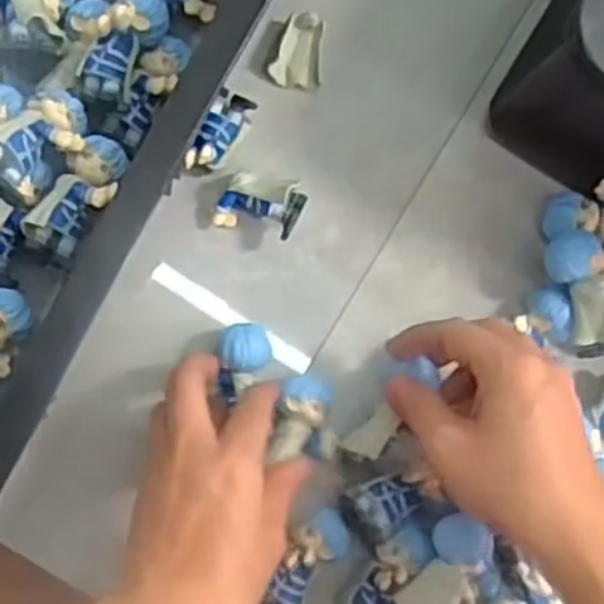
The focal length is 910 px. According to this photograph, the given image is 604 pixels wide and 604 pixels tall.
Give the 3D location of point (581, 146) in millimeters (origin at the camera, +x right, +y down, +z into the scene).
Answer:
(139, -77, 473)

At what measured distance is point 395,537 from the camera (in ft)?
1.471

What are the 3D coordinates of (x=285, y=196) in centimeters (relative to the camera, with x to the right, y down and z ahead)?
(-0.9, -5.2, 45.1)

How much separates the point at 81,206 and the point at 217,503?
0.145 meters

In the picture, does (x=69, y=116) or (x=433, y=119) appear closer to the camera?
(x=69, y=116)

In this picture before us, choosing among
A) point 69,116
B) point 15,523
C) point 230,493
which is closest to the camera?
point 230,493

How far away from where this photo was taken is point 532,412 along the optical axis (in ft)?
1.221

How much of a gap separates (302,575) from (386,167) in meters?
0.217

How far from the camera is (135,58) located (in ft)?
1.436

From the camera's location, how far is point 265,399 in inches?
16.81

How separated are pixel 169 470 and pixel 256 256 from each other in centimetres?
13.9

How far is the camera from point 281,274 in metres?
0.474

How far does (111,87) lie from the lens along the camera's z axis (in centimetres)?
42.4

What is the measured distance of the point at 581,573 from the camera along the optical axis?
1.134 feet

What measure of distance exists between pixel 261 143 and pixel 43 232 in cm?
13.4

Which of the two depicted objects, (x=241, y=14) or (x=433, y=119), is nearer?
(x=241, y=14)

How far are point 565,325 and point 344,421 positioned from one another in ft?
0.390

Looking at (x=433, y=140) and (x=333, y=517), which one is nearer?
(x=333, y=517)

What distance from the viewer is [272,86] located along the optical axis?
481 millimetres

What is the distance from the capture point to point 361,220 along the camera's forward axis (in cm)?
48.7

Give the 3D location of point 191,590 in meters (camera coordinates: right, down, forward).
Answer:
(-0.044, 0.115, 0.351)

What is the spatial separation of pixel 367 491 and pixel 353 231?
5.37 inches

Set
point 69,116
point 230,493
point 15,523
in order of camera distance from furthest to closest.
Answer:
point 15,523
point 69,116
point 230,493
